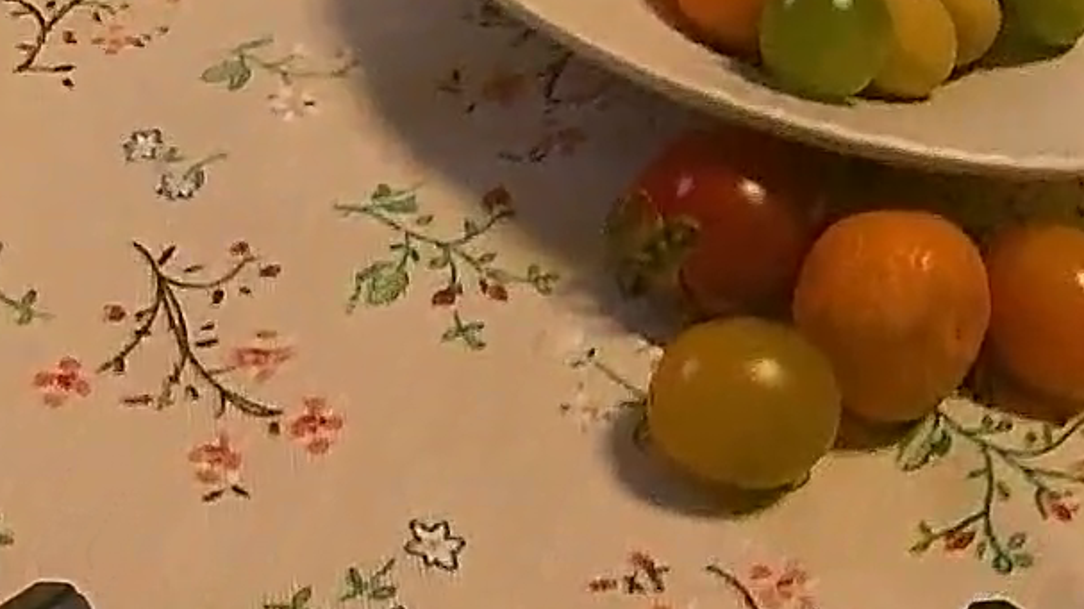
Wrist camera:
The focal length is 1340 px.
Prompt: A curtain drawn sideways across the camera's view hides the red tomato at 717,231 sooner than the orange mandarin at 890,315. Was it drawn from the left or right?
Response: Left.

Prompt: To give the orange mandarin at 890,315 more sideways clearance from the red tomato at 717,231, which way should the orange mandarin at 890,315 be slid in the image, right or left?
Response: Right.

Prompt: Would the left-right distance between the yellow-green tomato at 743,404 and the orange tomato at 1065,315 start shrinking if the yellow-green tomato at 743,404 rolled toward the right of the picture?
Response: Yes.

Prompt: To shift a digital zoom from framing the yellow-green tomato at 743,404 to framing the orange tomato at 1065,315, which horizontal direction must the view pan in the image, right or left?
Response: Right.

